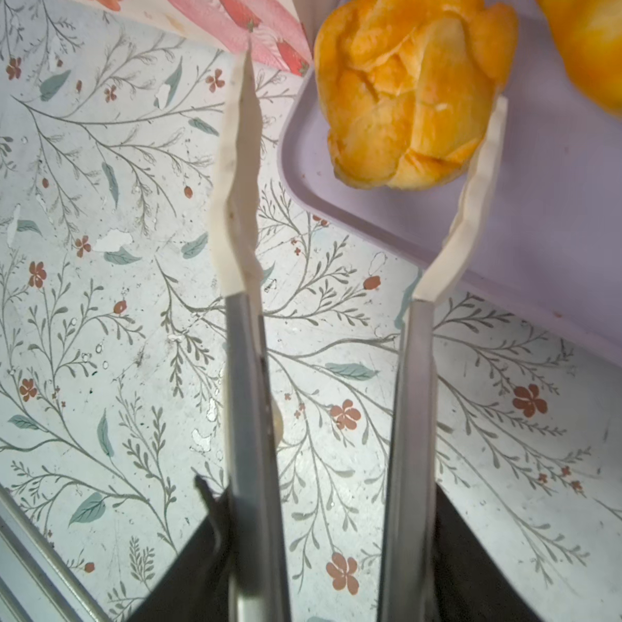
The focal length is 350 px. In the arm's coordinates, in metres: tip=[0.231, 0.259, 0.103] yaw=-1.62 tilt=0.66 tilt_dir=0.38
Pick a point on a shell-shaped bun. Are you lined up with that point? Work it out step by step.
Shell-shaped bun: at (411, 97)
Going straight down, the gripper lands at: (331, 501)
Error right in the picture ~ 0.023 m
Error up in the picture ~ 0.131 m
Picture right, in the arm's axes = (cos(yaw), sin(yaw)) = (cos(-1.62), sin(-1.62)) = (-0.049, -0.999)
Picture up, in the arm's axes = (-sin(yaw), cos(yaw)) = (0.999, -0.049)
Move = error right * picture right + error up * picture up = 0.023 * (-0.049, -0.999) + 0.131 * (0.999, -0.049) = (0.130, -0.029) m
Target = tip + move = (0.231, 0.259) + (0.130, -0.029) = (0.361, 0.230) m
Length of the move = sqrt(0.130**2 + (-0.029)**2) = 0.133 m
Lined up (within 0.02 m)? 0.133 >= 0.02, so no
